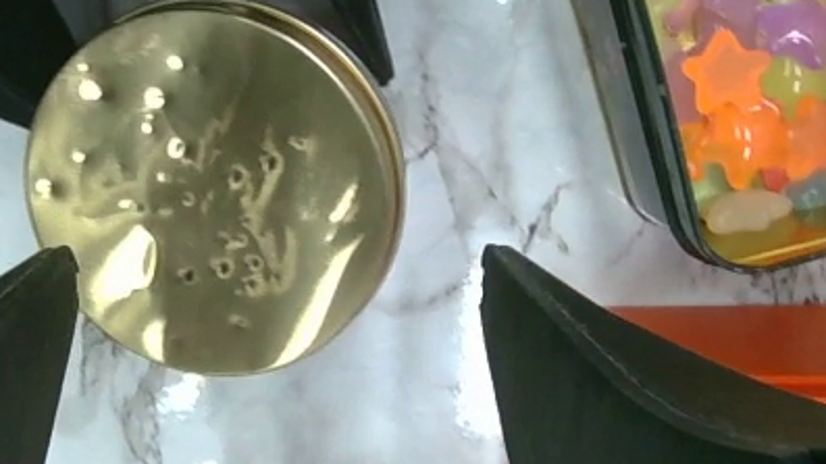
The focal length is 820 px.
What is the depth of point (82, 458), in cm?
26.3
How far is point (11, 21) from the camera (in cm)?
19.9
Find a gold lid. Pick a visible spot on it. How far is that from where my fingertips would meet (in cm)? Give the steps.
Where the fingertips would meet: at (276, 268), depth ≈ 14.9 cm
Gold lid: at (217, 171), depth ≈ 17.4 cm
Ahead = object depth - fingertip depth = 17.4 - 14.9 = 2.5 cm
Right of the fingertips ≈ -1.3 cm
Down from the fingertips ≈ -1.7 cm
Distance = √(ahead² + right² + down²) = √(2.5² + (-1.3)² + (-1.7)²) = 3.3 cm
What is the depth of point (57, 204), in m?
0.181
